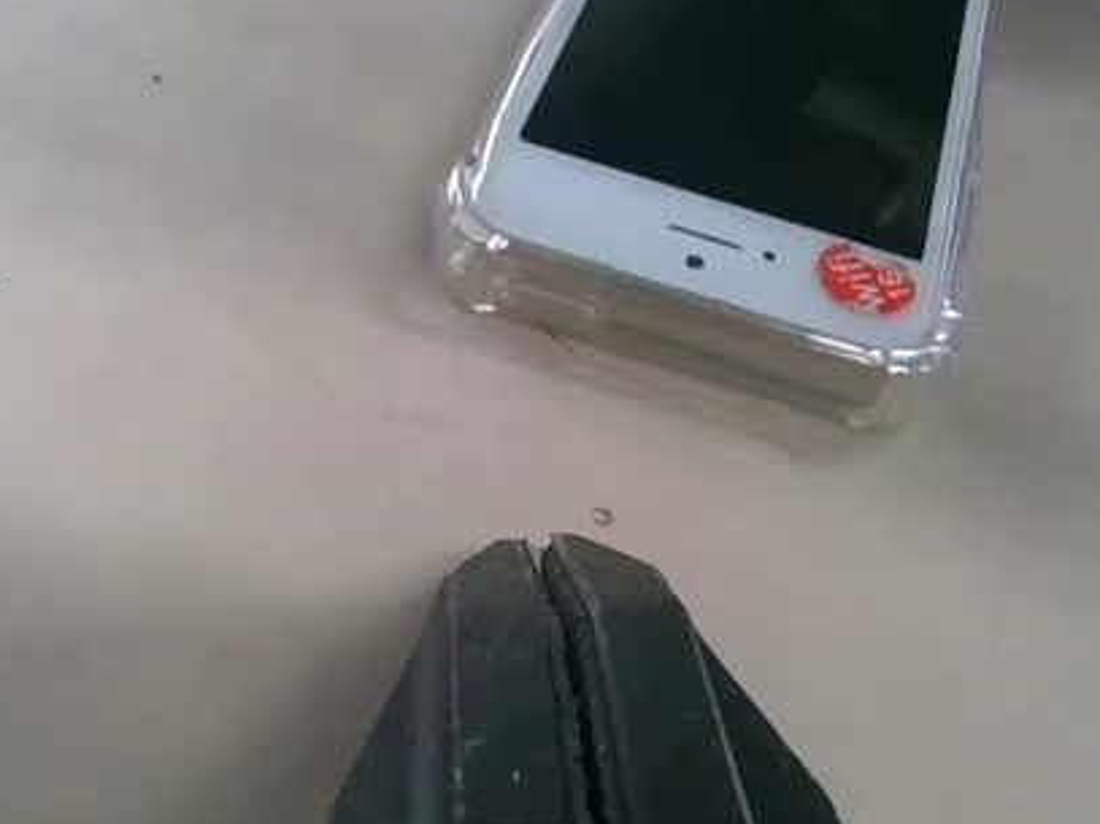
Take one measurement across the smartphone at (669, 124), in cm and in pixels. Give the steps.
Physical span ~ 5.8 cm
Edges: (494, 107), (973, 156)
Span in the image = sqrt((973 - 494)**2 + (156 - 107)**2) = 481 px
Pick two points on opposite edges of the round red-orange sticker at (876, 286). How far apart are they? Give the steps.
Physical span ~ 1.1 cm
Edges: (816, 263), (912, 300)
Span in the image = sqrt((912 - 816)**2 + (300 - 263)**2) = 103 px
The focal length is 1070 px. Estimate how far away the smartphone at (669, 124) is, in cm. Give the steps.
Distance = focal length * physical span / span in the image = 1070 * 5.8 / 481 = 12.9 cm
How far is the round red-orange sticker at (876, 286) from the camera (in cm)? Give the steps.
Distance = focal length * physical span / span in the image = 1070 * 1.1 / 103 = 11.4 cm
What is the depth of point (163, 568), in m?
0.11
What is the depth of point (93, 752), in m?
0.10
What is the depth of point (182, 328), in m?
0.12
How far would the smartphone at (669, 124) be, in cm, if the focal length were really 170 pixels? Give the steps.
Distance = focal length * physical span / span in the image = 170 * 5.8 / 481 = 2.0 cm
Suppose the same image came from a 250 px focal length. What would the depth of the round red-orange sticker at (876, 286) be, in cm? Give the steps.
Distance = focal length * physical span / span in the image = 250 * 1.1 / 103 = 2.7 cm
